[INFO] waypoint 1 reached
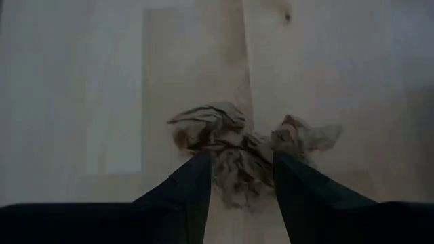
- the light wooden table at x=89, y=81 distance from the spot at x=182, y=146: 0.101 m
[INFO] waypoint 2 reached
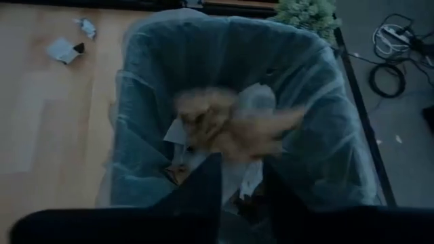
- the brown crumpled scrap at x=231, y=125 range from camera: 0.219 m
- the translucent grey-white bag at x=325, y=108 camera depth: 0.188 m
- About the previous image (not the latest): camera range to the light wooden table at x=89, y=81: 0.184 m
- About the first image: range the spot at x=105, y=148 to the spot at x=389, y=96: 0.239 m
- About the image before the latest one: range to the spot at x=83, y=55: 0.189 m
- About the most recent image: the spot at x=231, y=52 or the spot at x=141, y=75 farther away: The spot at x=231, y=52
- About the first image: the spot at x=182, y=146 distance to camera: 0.171 m
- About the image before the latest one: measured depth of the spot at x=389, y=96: 0.177 m
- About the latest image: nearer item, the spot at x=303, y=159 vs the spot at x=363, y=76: The spot at x=303, y=159
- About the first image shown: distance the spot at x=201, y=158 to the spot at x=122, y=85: 0.130 m
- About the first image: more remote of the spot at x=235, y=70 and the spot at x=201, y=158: The spot at x=235, y=70
